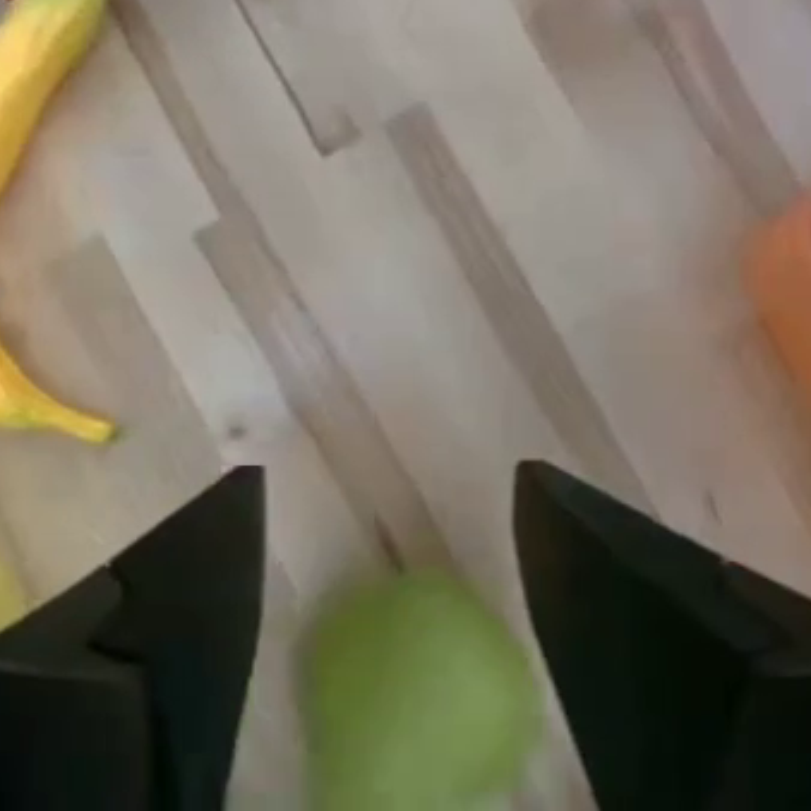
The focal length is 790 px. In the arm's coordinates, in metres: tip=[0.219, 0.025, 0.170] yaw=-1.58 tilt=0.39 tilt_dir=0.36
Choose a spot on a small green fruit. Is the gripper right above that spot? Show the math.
Small green fruit: at (423, 706)
Going straight down, the gripper lands at: (431, 426)
Offset right in the picture ≈ -0.002 m
Offset up in the picture ≈ -0.098 m
Picture right, in the arm's axes = (cos(yaw), sin(yaw)) = (cos(-1.58), sin(-1.58)) = (-0.009, -1.000)
Picture up, in the arm's axes = (-sin(yaw), cos(yaw)) = (1.000, -0.009)
Move = offset right × picture right + offset up × picture up = -0.002 × (-0.009, -1.000) + (-0.098) × (1.000, -0.009) = (-0.098, 0.003) m
Goal = tip + move = (0.219, 0.025) + (-0.098, 0.003) = (0.121, 0.028) m
Distance to move = √((-0.098)² + 0.003²) = 0.098 m
Lined up (within 0.02 m)? 0.098 ≥ 0.02, so no
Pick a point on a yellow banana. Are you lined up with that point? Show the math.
Yellow banana: at (39, 41)
Going straight down, the gripper lands at: (431, 426)
Offset right in the picture ≈ -0.136 m
Offset up in the picture ≈ 0.136 m
Picture right, in the arm's axes = (cos(yaw), sin(yaw)) = (cos(-1.58), sin(-1.58)) = (-0.009, -1.000)
Picture up, in the arm's axes = (-sin(yaw), cos(yaw)) = (1.000, -0.009)
Move = offset right × picture right + offset up × picture up = -0.136 × (-0.009, -1.000) + 0.136 × (1.000, -0.009) = (0.137, 0.135) m
Goal = tip + move = (0.219, 0.025) + (0.137, 0.135) = (0.356, 0.160) m
Distance to move = √(0.137² + 0.135²) = 0.192 m
Lined up (within 0.02 m)? 0.192 ≥ 0.02, so no
